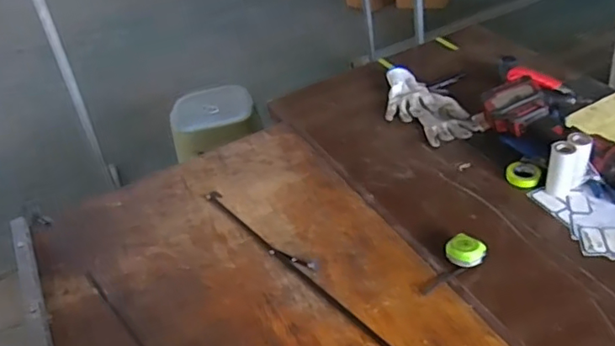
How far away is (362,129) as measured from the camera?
1371 millimetres

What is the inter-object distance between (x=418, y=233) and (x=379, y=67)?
66.8 cm

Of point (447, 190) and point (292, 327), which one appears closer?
point (292, 327)

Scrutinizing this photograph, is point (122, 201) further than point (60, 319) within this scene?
Yes

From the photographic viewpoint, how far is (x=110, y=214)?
3.975 ft

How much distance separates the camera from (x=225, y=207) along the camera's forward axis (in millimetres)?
1199

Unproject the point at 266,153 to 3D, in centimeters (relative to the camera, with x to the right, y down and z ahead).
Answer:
(-9.5, -4.4, 133.0)

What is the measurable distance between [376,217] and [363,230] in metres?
0.046

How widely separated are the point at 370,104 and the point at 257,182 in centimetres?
38.2

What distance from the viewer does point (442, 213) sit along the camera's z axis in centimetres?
108.2

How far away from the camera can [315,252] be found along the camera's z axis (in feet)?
3.451

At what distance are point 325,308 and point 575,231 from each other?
0.474 metres

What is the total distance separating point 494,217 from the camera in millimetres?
1042

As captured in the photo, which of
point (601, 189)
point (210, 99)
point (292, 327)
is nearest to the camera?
point (292, 327)

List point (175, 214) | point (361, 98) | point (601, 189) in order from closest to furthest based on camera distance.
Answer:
point (601, 189)
point (175, 214)
point (361, 98)

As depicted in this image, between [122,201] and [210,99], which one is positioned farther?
[210,99]

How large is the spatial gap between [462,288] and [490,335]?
0.320 feet

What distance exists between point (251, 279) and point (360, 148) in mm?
425

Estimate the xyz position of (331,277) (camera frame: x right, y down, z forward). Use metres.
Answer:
(0.043, 0.182, 1.000)

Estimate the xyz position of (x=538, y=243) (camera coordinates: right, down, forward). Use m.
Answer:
(0.407, 0.125, 1.002)

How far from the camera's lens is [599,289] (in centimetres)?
90.5

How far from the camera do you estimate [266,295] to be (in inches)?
39.02

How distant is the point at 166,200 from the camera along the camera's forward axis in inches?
48.70
